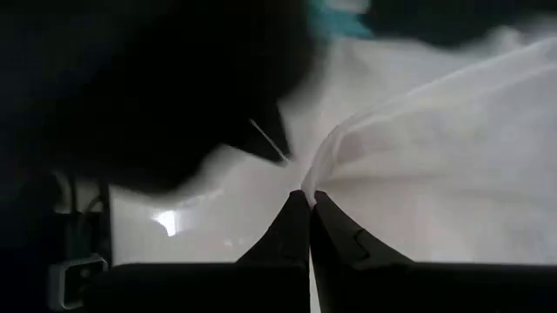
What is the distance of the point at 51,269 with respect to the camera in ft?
0.929

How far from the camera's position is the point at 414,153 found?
7.87 inches

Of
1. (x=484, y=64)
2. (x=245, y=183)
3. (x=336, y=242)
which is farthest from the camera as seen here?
(x=245, y=183)

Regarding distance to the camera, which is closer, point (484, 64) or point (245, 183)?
point (484, 64)

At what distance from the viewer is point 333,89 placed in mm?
235

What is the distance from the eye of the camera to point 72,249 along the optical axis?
0.297 m

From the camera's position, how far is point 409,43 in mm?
210

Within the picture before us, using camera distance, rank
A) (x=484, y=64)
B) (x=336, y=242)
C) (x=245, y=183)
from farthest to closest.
(x=245, y=183) → (x=484, y=64) → (x=336, y=242)

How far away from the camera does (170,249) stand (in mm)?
289

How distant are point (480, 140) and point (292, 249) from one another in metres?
0.181

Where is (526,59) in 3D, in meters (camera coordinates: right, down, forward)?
(0.156, -0.062, 0.177)

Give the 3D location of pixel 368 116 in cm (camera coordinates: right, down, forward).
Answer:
(6.7, -3.1, 21.6)

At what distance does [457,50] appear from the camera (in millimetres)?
197

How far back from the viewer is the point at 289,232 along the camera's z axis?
0.071 m

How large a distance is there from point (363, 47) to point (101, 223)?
1.124 feet

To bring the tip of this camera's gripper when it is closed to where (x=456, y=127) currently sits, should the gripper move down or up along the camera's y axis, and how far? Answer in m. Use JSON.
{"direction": "up", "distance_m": 0.039}

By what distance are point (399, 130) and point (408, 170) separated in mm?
30

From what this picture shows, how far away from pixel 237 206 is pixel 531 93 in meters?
0.233

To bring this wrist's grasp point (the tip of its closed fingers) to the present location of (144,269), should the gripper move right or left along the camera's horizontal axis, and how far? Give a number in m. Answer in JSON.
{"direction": "left", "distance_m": 0.027}

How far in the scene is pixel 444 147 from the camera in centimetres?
19.4

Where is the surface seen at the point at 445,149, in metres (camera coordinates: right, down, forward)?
(0.113, -0.005, 0.193)

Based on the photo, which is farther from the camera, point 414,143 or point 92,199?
point 92,199

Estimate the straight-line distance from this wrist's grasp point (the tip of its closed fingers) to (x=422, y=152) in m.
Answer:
0.128

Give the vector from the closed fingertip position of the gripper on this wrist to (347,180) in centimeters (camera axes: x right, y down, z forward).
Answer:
(4.0, -0.1, 10.8)

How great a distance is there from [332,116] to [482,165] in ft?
0.363

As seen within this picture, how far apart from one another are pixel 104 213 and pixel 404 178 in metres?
0.335
